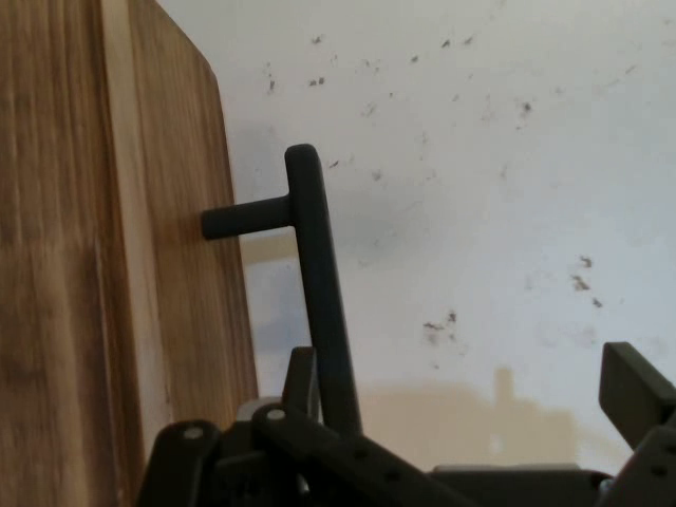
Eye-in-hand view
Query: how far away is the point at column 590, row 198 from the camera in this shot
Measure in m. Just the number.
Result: 0.32
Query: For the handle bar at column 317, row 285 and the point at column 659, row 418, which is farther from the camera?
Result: handle bar at column 317, row 285
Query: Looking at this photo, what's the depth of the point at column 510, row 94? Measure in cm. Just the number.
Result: 33
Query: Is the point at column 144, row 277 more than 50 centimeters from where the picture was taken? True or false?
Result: false
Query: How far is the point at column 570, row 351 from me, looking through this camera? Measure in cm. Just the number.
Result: 31
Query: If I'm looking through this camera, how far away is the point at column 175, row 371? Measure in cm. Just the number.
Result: 23
